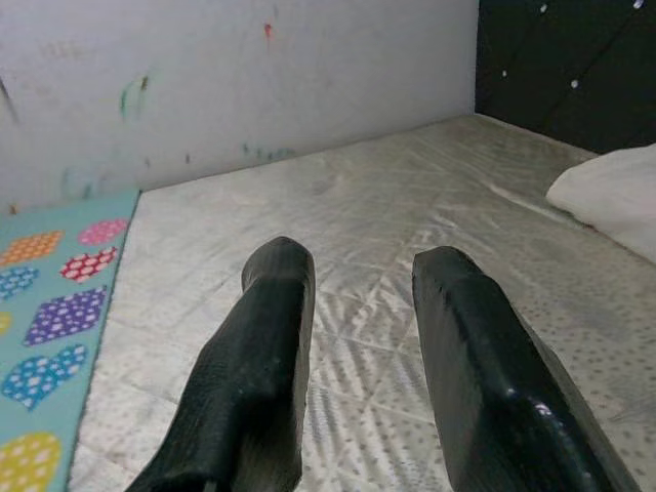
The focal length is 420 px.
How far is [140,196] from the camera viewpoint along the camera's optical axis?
47.71 inches

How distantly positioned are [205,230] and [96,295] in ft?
0.897

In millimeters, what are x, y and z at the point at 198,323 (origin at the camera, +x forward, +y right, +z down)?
(713, -221, 140)

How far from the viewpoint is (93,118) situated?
115.1 centimetres

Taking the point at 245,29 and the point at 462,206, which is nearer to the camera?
the point at 462,206

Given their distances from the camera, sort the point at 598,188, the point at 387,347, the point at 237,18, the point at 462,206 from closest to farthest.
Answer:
the point at 387,347
the point at 598,188
the point at 462,206
the point at 237,18

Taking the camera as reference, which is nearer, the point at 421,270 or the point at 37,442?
the point at 421,270

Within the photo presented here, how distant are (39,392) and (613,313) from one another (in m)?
0.858

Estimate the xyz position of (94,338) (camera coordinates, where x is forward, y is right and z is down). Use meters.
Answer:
(0.714, -0.398, 0.166)

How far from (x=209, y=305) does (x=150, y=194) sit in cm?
61.5

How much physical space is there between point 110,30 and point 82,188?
44.1 centimetres

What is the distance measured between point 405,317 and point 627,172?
483mm

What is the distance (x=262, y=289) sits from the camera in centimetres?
7.3

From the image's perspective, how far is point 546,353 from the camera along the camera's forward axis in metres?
0.070

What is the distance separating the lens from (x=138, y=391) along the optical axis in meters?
0.605

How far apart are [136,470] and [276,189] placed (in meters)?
0.772

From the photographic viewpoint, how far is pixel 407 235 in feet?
2.839

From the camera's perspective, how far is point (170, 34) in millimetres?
1116

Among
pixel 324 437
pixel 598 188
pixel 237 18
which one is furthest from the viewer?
pixel 237 18

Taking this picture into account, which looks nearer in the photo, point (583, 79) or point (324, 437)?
point (324, 437)

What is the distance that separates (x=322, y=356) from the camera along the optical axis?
0.611 m

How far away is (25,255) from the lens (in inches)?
38.68

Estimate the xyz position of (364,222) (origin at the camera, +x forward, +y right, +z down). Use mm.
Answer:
(929, 79, -40)
